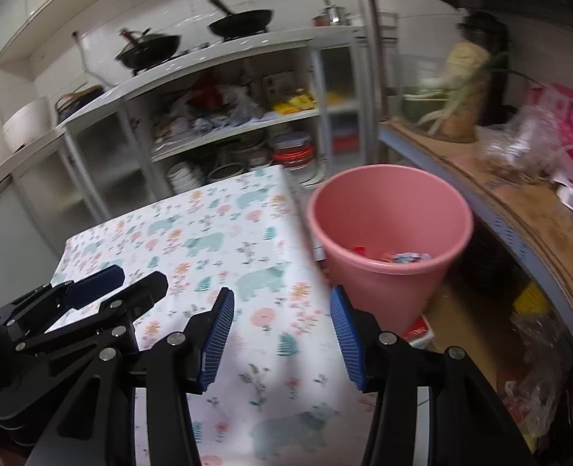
Seen from the camera, the pink bucket @ (390,222) lies at a depth of 409 mm.
From the viewpoint of this photo, the floor @ (460,328) is 472 mm away.
Looking at the surface at (422,354) and the surface at (292,210), what sits nearer the lens is the surface at (422,354).
The vector from the floor @ (460,328) to the pink bucket @ (390,222) has a length of 376 mm.
The estimated depth of the surface at (200,135) from the camera is 987 mm.
